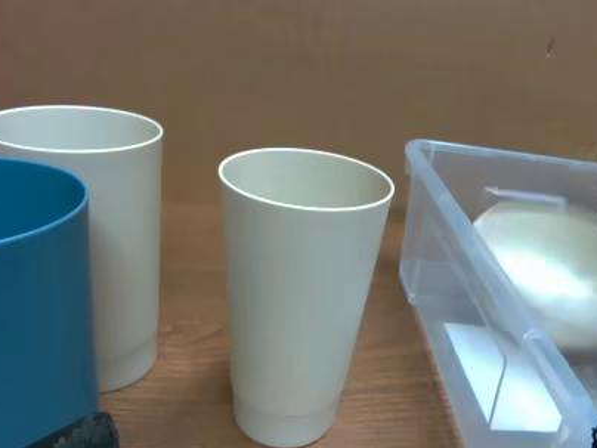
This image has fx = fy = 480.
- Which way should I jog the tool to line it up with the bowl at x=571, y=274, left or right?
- right
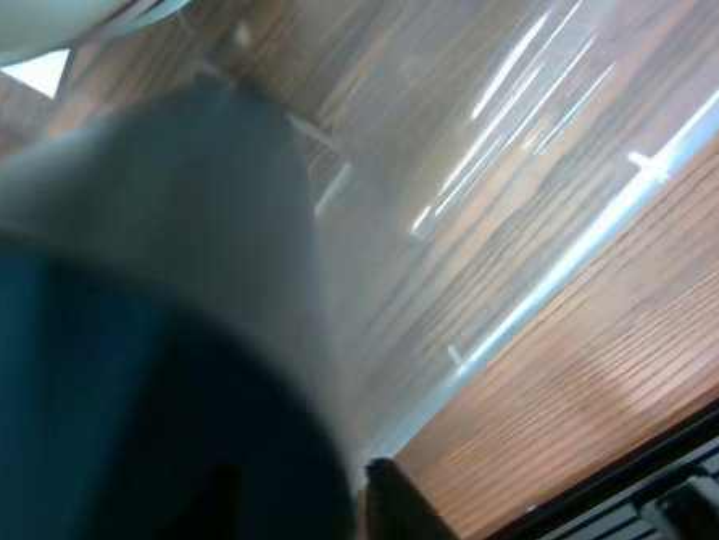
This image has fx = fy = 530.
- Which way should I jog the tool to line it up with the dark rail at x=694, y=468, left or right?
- right
